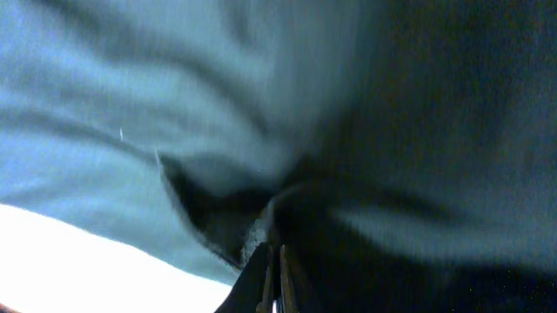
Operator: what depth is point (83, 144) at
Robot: 0.179 meters
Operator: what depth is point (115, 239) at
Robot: 0.221 meters
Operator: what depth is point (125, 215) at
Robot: 0.203 meters
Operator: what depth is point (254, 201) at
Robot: 0.167 meters
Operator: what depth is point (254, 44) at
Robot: 0.123 meters
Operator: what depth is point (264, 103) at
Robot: 0.135 meters
